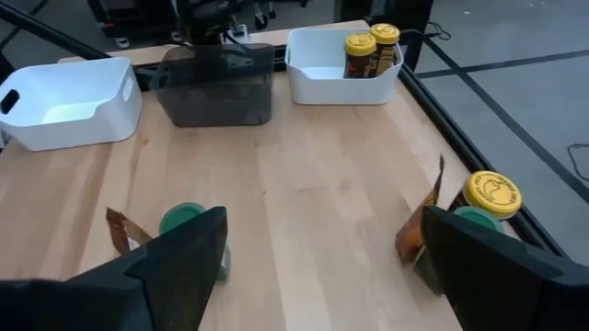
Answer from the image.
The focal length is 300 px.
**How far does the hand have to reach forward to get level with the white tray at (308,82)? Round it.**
43 centimeters

